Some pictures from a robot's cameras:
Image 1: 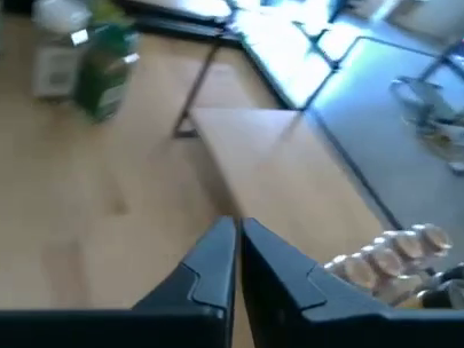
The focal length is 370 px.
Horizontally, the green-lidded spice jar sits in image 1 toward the left.
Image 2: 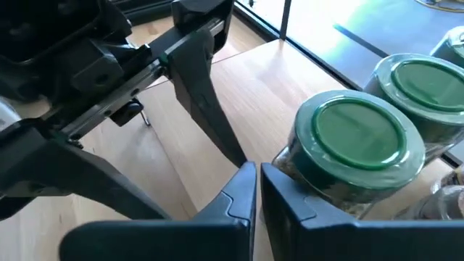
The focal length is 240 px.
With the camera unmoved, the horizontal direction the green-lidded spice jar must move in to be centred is left.
